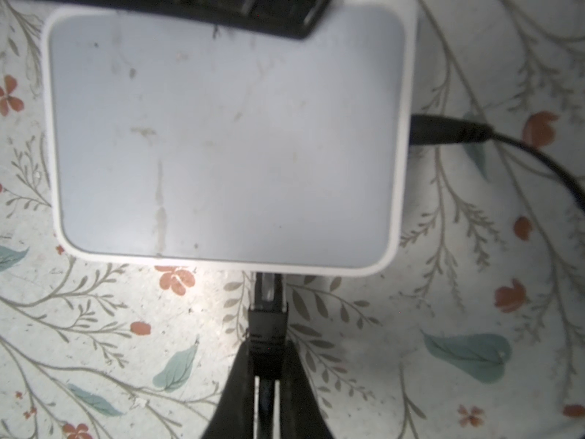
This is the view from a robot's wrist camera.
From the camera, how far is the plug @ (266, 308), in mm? 81 mm
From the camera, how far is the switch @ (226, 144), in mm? 72 mm
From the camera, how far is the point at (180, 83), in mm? 69 mm
